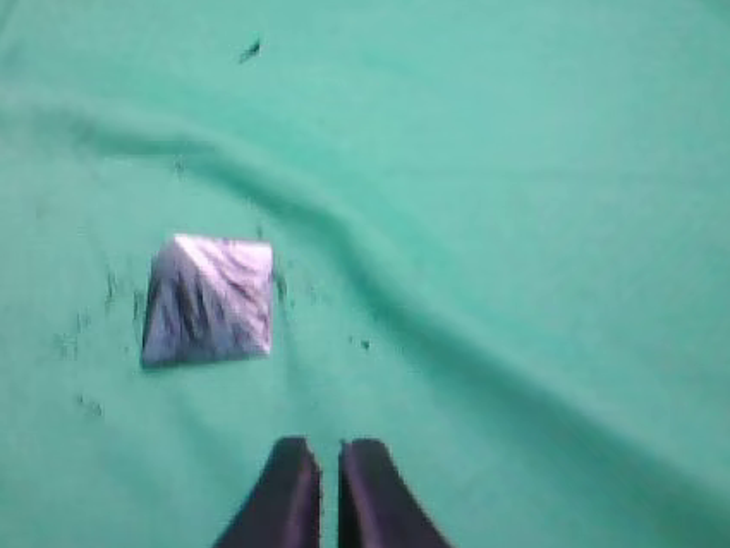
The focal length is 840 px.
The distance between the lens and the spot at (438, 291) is 39.4 cm.
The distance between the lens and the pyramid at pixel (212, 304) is 36.8 cm.
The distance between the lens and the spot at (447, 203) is 42.1 cm.
